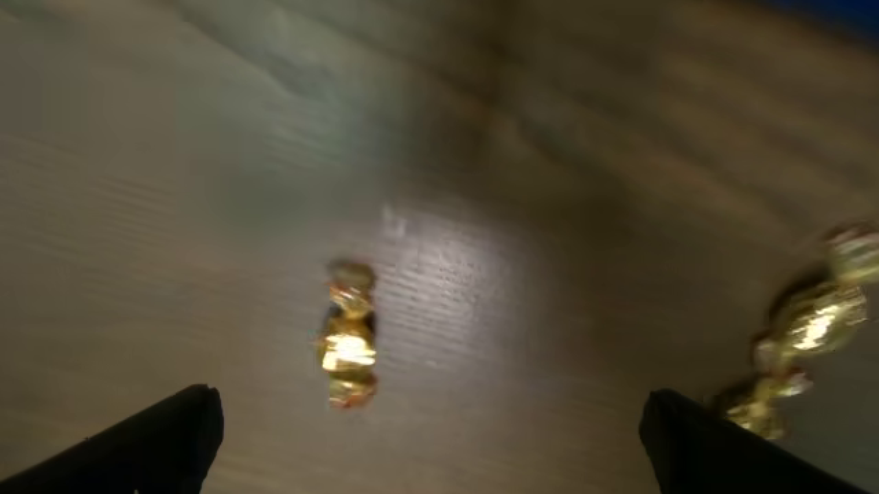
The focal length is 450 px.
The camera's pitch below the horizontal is 71 deg.
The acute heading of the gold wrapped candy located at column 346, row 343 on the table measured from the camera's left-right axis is 88 deg.
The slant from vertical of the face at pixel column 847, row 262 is 80 deg.
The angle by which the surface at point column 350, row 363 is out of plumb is 75 deg.
